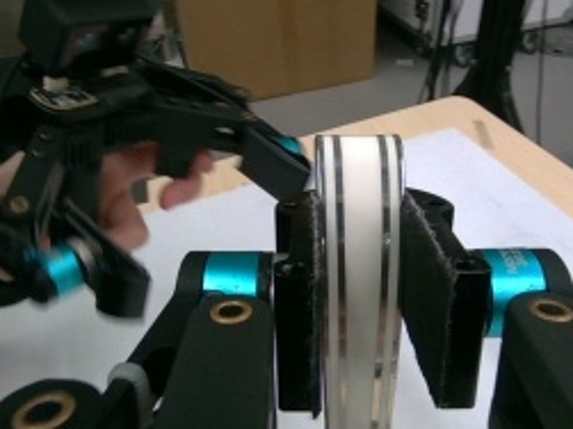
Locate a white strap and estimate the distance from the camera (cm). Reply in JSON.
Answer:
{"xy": [357, 293], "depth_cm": 9.2}

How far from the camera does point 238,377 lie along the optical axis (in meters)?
0.056

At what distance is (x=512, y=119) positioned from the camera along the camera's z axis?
1.376 metres

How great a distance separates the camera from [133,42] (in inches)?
8.04

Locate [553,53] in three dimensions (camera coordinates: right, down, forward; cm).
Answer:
(118.7, -71.5, 214.1)

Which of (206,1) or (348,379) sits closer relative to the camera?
(348,379)

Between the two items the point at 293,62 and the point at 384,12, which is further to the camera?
the point at 384,12

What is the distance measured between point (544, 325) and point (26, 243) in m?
0.142

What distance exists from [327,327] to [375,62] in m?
2.211

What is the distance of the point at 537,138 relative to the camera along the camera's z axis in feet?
5.432

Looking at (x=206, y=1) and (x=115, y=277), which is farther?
(x=206, y=1)

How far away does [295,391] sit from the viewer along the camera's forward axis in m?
0.080

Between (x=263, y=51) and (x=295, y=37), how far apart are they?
12.8cm

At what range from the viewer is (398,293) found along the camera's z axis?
0.092m

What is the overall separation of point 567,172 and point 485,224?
0.151 meters

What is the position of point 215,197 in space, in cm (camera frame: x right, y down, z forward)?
(-7.1, -1.8, 51.1)

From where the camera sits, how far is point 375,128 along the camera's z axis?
61.8cm

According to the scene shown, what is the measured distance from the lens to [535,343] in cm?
5.9
